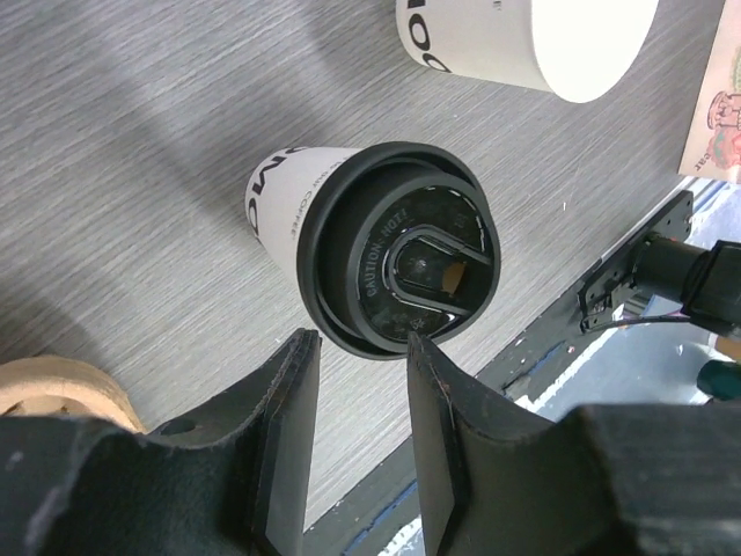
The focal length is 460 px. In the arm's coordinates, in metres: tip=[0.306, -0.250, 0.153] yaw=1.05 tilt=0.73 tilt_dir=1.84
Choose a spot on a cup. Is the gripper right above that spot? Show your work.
Cup: pixel (570, 49)
Going straight down, the gripper lands at: (328, 311)
Gap right in the picture ≈ 0.117 m
Gap up in the picture ≈ 0.093 m
Picture right, in the arm's axes = (cos(yaw), sin(yaw)) = (cos(1.05), sin(1.05)) = (0.498, 0.867)
Picture up, in the arm's axes = (-sin(yaw), cos(yaw)) = (-0.867, 0.498)
Move = gap right · picture right + gap up · picture up = 0.117 · (0.498, 0.867) + 0.093 · (-0.867, 0.498) = (-0.022, 0.148) m
New position = tip + move = (0.306, -0.250) + (-0.022, 0.148) = (0.284, -0.102) m
Length of the move = √((-0.022)² + 0.148²) = 0.150 m
Lined up (within 0.02 m)? 0.150 ≥ 0.02, so no
